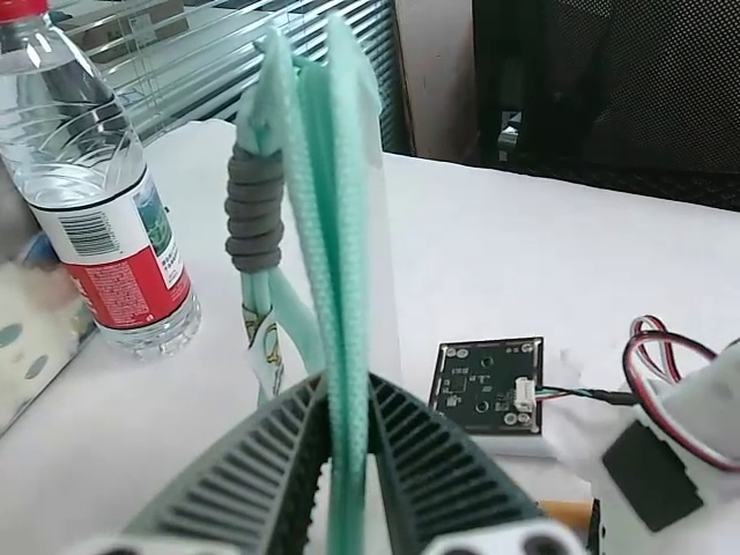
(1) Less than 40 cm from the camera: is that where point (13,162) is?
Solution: yes
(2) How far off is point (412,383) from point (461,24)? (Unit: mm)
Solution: They're about 963 mm apart.
